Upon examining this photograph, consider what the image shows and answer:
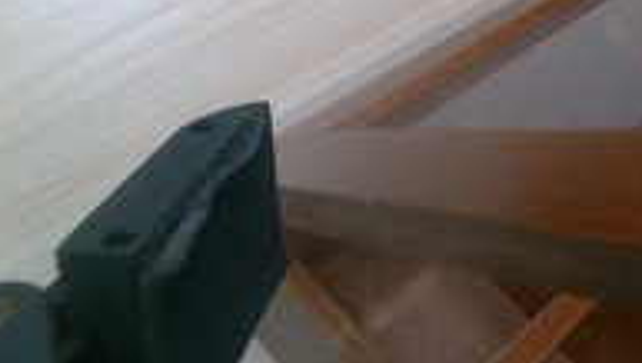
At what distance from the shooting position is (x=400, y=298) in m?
0.217

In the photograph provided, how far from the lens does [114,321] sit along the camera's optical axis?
7.1 cm

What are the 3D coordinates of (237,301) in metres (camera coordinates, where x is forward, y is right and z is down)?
(0.087, -0.009, 0.013)

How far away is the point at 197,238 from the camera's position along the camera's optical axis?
3.03 inches

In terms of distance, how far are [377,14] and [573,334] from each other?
0.143 m

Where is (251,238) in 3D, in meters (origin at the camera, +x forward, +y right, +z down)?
(0.089, -0.008, 0.006)

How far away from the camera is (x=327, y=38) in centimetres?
27.2

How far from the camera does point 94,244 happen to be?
0.232 feet

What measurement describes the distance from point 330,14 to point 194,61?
5.5 cm

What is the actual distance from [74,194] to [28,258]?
0.022 meters

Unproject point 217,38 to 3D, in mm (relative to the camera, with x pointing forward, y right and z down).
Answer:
(268, -36, -52)

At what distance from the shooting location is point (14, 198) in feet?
0.758

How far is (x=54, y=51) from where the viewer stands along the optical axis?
0.260 metres

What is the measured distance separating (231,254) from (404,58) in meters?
0.199

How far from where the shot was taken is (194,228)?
7.7 cm

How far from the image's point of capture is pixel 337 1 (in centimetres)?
28.3

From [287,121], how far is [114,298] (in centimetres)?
18.4
